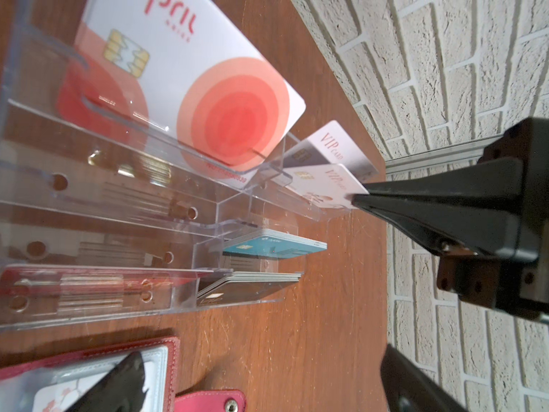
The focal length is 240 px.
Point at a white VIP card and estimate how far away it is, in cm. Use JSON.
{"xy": [326, 184], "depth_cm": 15.5}
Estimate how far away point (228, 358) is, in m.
0.21
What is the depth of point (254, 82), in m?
0.10
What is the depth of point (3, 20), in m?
0.12
